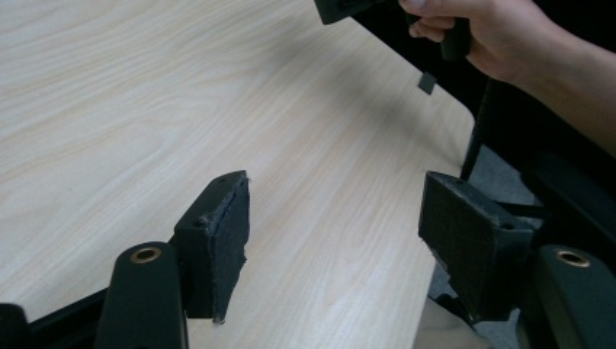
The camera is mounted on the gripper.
Operator: how far away is pixel (86, 51) from the camera in this shot
Robot: It's roughly 24.1 cm from the lens.
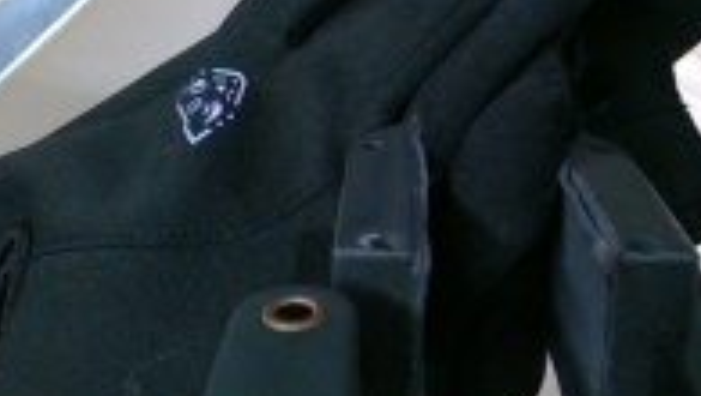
Operator: how far away is pixel (350, 286) from the camera in this shot
Robot: It's roughly 7.4 cm from the lens.
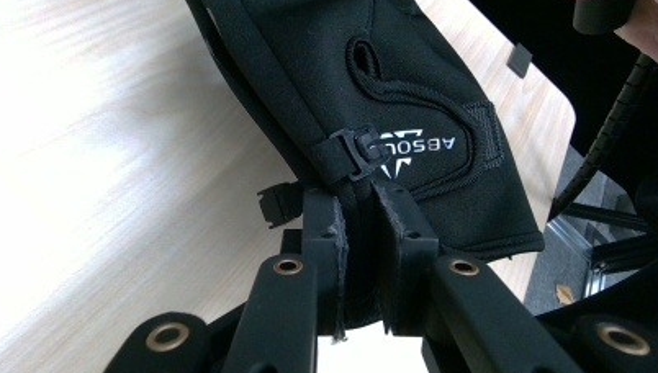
Operator: how far away is pixel (377, 310) from the camera in this shot
Robot: It's roughly 9.4 cm from the lens.
